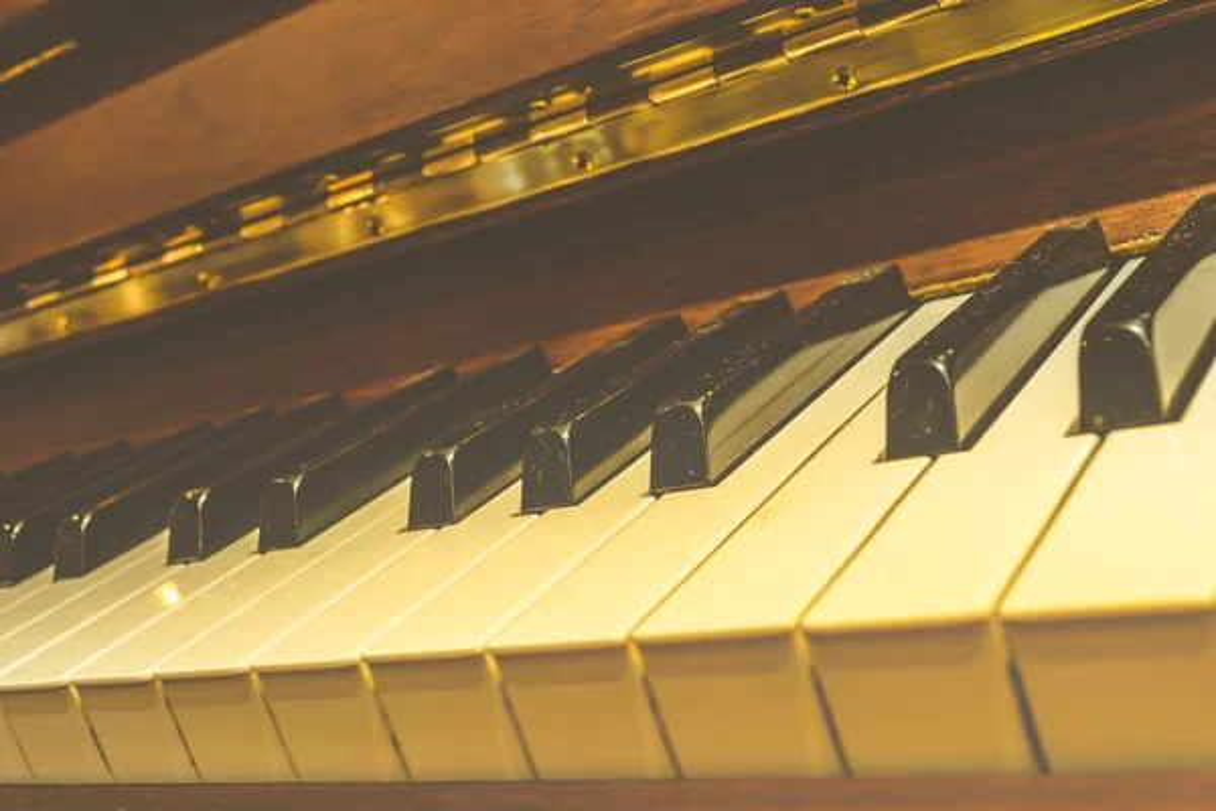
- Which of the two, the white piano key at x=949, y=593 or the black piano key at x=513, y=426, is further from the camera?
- the black piano key
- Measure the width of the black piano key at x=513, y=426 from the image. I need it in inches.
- 0.5 in
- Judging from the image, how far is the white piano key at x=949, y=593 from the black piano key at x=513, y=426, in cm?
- 14.3 cm
